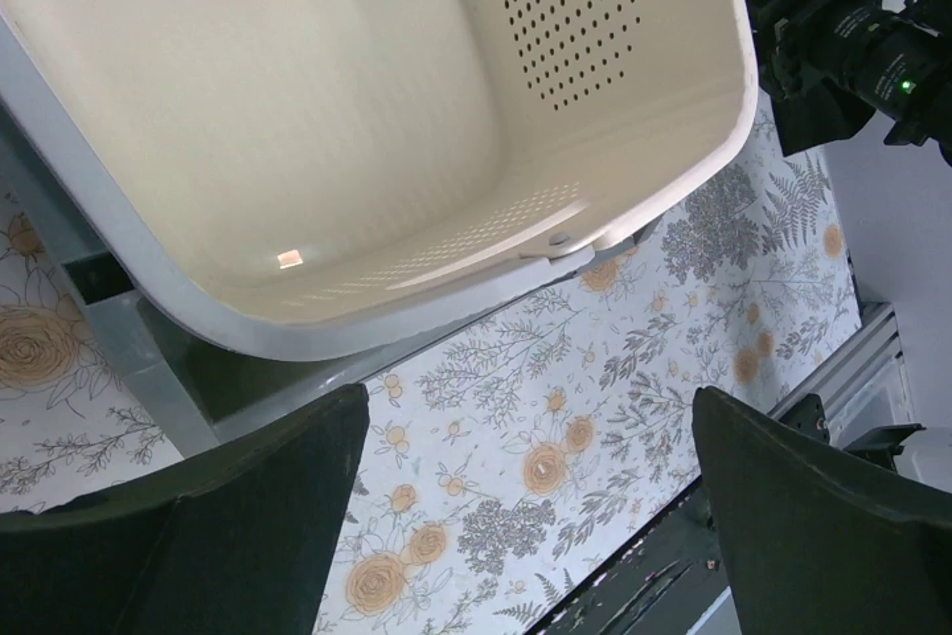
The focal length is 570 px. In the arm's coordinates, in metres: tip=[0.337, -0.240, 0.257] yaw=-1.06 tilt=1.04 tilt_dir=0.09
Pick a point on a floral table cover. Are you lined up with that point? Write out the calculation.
Floral table cover: pixel (532, 438)
Going straight down, the gripper lands at: (311, 365)
Gap right in the picture ≈ 0.166 m
Gap up in the picture ≈ -0.060 m
Picture right, in the arm's axes = (cos(yaw), sin(yaw)) = (cos(-1.06), sin(-1.06)) = (0.489, -0.872)
Picture up, in the arm's axes = (-sin(yaw), cos(yaw)) = (0.872, 0.489)
Move = gap right × picture right + gap up × picture up = 0.166 × (0.489, -0.872) + (-0.060) × (0.872, 0.489) = (0.029, -0.174) m
New position = tip + move = (0.337, -0.240) + (0.029, -0.174) = (0.366, -0.414) m
Length of the move = √(0.029² + (-0.174)²) = 0.176 m
Lined up (within 0.02 m)? 0.176 ≥ 0.02, so no
